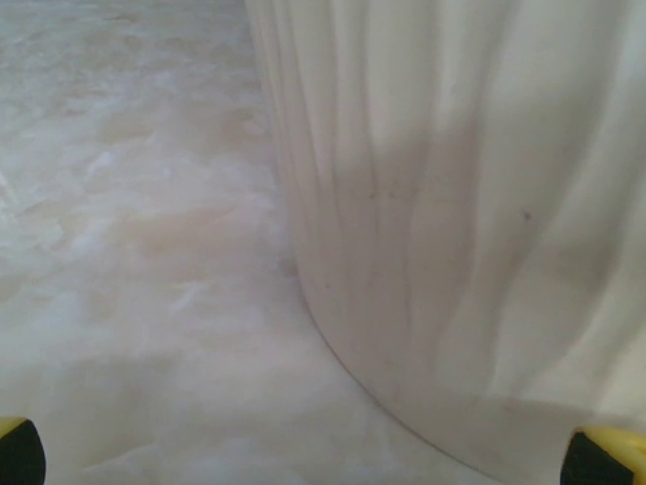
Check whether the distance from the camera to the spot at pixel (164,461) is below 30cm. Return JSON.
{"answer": true}

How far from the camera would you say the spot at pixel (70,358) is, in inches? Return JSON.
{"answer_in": 7.3}

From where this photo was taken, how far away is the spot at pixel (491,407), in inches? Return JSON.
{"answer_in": 4.9}

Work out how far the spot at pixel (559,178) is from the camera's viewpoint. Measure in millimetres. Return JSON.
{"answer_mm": 76}

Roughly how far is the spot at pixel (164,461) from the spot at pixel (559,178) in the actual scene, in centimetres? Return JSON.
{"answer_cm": 14.0}

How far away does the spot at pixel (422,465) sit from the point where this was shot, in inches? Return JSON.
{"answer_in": 6.2}

